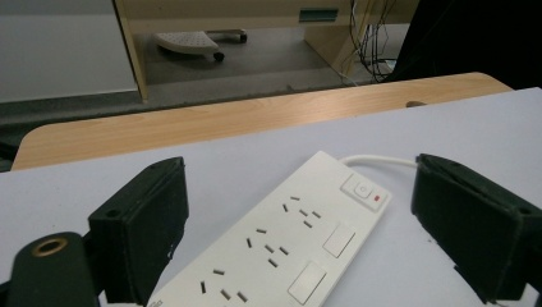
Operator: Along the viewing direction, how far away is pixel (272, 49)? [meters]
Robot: 1.838 m
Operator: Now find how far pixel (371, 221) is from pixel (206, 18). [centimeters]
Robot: 121.2 cm
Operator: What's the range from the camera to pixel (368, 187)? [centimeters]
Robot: 25.8 cm
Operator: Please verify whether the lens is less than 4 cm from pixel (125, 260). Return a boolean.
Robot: false
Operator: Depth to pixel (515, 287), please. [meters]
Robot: 0.065 m
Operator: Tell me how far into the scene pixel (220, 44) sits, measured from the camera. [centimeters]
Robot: 180.7 cm
